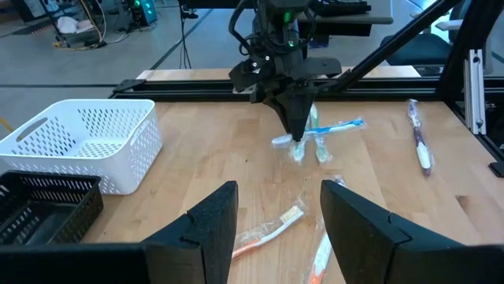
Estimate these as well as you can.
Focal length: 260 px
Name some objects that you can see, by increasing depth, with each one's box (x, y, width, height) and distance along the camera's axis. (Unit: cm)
1. wrapped toothbrush: [305, 175, 41, 109]; 28.2 cm
2. wrapped toothbrush: [232, 197, 75, 62]; 31.2 cm
3. black plastic basket: [0, 171, 103, 74]; 37.5 cm
4. wrapped toothbrush: [408, 99, 26, 78]; 38.2 cm
5. white plastic basket: [0, 99, 162, 95]; 48.1 cm
6. black office chair: [381, 0, 110, 73]; 170.9 cm

